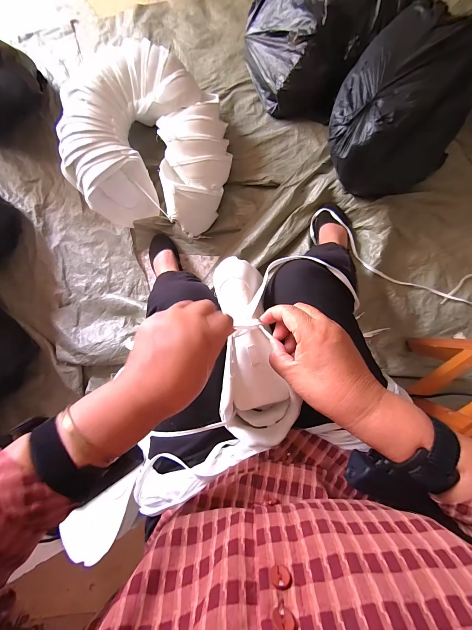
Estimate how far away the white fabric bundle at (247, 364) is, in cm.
34.6
